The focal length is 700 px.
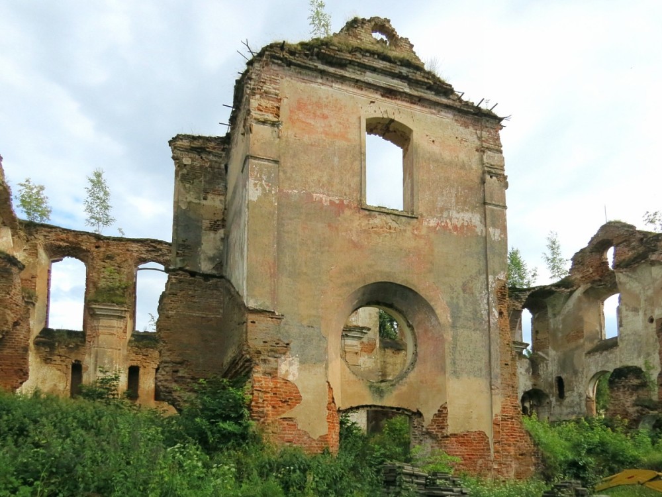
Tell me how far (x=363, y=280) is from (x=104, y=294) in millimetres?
9332

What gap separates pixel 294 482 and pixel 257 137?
17.3 feet

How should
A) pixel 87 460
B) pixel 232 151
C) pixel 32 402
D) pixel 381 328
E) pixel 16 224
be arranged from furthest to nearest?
1. pixel 381 328
2. pixel 16 224
3. pixel 232 151
4. pixel 32 402
5. pixel 87 460

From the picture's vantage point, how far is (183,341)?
12.7 metres

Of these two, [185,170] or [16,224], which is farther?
[16,224]

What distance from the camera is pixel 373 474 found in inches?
392

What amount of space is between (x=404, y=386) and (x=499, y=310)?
7.44 ft

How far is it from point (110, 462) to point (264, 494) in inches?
72.7

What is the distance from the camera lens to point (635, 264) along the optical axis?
1714 cm

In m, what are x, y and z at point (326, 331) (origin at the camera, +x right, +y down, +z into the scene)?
(-0.08, 1.28, 10.88)

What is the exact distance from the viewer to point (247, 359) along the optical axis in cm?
1037

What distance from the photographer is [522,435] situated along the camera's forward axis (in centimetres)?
1188

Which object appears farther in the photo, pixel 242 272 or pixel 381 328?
pixel 381 328

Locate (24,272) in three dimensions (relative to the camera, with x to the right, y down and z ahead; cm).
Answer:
(-769, 61, 1766)

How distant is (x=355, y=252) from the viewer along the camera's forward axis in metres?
11.5

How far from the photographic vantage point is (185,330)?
1277cm

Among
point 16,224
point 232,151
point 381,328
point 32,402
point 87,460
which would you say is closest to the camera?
point 87,460

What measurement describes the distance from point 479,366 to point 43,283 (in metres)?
12.0

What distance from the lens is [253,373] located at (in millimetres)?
10227

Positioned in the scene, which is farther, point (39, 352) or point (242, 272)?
point (39, 352)

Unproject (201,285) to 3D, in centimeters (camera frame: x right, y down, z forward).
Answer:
(-239, 69, 1300)

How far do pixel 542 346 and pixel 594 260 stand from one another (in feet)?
9.30

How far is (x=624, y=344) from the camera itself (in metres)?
17.2
